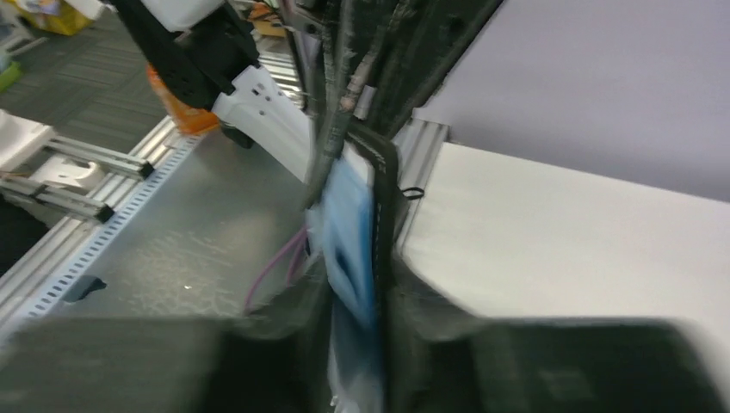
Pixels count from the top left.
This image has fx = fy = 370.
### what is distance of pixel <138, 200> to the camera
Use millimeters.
Roughly 672 millimeters from the viewpoint.

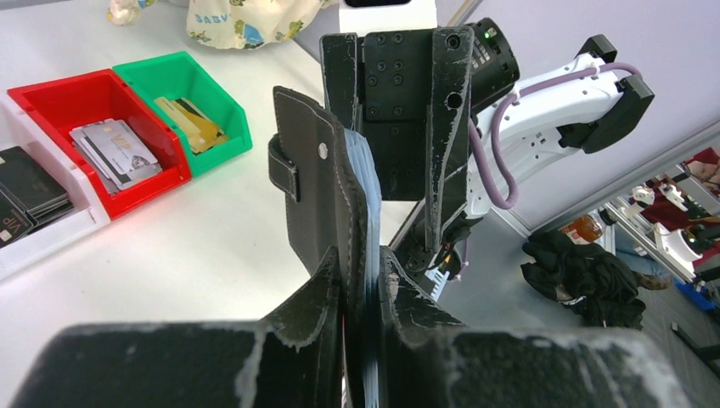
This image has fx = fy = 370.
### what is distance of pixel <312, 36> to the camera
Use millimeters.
Roughly 923 millimeters from the viewpoint.

